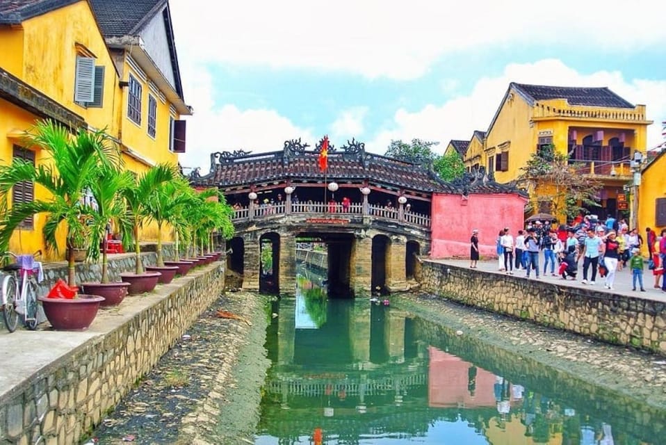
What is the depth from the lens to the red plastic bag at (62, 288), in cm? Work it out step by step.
Opposite edges: (46, 295), (77, 295)
Real span across the view ≈ 28.1 cm
Span in the image = 77 − 46 = 31 px
Focal length ≈ 630 px
Depth = focal length × real span / span in the image = 630 × 28.1 / 31 = 571.1 cm
